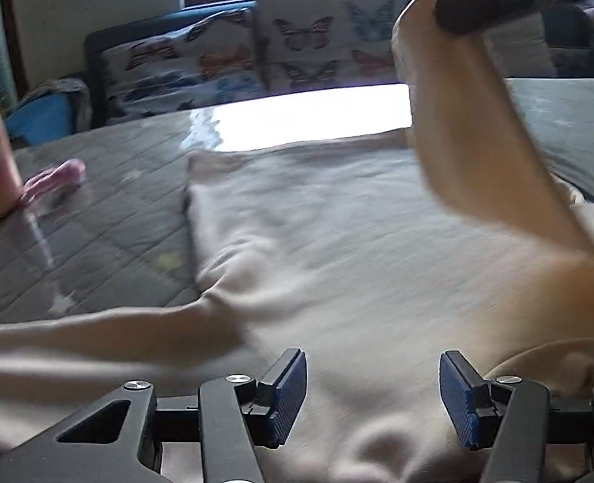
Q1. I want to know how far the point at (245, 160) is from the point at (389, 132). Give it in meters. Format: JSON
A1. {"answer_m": 0.137}

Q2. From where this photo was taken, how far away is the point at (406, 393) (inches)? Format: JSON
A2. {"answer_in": 7.4}

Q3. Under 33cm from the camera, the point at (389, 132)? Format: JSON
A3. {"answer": false}

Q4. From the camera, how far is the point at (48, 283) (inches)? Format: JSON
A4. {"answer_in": 11.6}

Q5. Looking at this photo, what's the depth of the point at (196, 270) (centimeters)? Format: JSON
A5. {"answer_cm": 28.7}

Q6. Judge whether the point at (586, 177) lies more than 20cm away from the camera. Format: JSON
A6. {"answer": true}

